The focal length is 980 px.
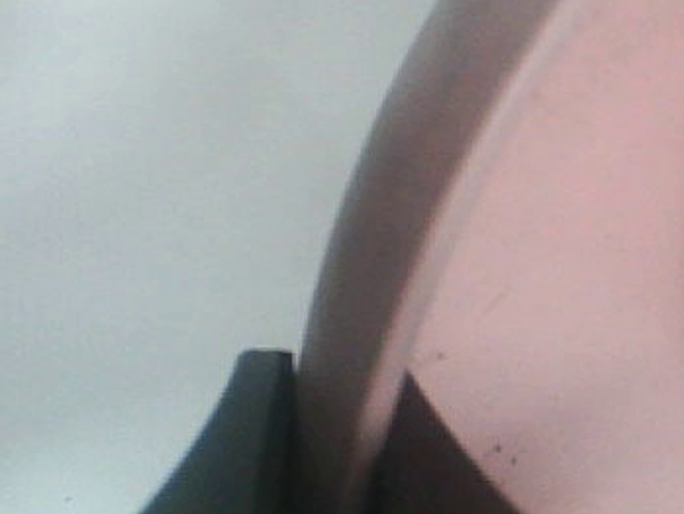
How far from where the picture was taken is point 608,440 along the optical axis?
0.14 metres

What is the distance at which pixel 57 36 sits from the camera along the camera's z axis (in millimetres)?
199

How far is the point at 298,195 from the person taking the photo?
0.25m

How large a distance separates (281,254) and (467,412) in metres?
0.14

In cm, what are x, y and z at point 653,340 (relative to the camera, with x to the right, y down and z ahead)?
(4.3, 1.1, 13.9)

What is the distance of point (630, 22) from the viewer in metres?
0.11

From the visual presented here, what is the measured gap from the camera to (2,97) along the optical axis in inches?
7.79

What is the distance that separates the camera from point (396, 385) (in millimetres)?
86

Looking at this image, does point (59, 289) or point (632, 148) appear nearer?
point (632, 148)

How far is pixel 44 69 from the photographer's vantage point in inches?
7.88

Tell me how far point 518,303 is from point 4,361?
0.14 m

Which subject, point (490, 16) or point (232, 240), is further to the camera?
point (232, 240)

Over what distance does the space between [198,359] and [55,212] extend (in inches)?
2.35

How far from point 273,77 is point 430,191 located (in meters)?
0.16

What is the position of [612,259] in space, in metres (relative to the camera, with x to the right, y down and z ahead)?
(0.035, 0.000, 0.128)

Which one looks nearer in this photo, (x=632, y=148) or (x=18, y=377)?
(x=632, y=148)

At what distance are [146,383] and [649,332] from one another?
144mm

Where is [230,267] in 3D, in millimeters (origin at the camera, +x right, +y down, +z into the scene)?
(-28, 3, 248)

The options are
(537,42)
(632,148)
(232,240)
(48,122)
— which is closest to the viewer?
(537,42)

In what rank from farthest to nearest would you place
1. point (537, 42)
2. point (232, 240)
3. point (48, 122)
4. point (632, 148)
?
1. point (232, 240)
2. point (48, 122)
3. point (632, 148)
4. point (537, 42)

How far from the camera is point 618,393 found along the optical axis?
13.9 cm

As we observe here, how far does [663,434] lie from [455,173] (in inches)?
3.38

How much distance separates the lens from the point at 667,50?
0.379 feet
